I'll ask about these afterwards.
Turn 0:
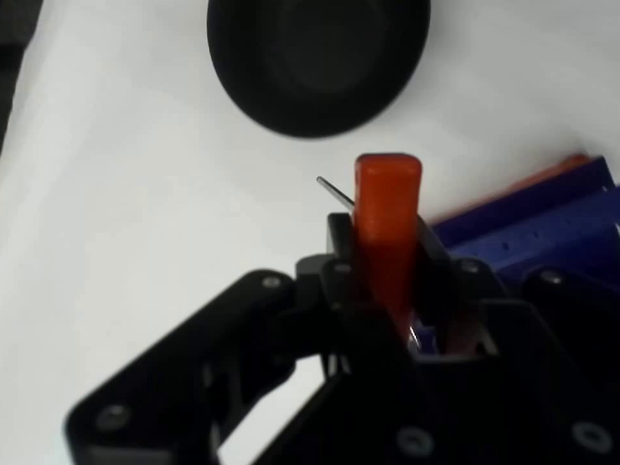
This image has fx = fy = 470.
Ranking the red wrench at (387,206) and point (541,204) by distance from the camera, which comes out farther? Point (541,204)
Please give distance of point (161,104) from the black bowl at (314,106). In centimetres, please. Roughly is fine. Roughly 17 cm
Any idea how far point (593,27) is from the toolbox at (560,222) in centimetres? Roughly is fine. Roughly 17 cm
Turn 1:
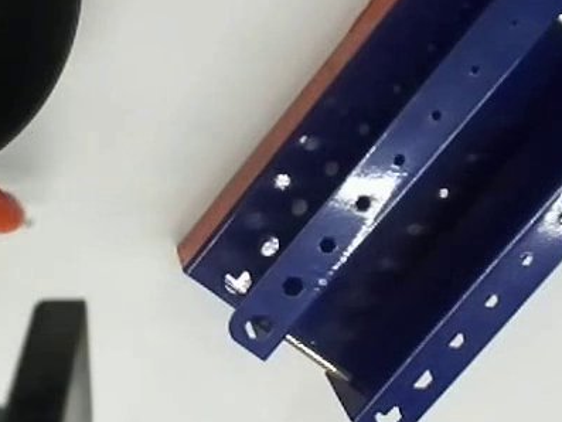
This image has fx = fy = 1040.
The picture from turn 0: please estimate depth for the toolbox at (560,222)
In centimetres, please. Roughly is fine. Roughly 34 cm
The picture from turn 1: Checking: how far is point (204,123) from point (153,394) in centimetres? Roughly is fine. Roughly 13 cm
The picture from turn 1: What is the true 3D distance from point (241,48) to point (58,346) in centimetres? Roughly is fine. Roughly 34 cm
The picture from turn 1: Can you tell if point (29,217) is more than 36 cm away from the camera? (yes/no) Yes
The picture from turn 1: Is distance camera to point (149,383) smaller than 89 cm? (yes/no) Yes
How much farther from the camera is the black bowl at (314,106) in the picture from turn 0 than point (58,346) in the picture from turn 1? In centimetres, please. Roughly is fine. 27 cm
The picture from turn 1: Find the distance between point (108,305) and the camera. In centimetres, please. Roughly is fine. Roughly 48 cm
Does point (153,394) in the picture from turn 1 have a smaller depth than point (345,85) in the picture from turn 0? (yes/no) No
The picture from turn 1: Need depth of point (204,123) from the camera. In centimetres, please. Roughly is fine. Roughly 47 cm
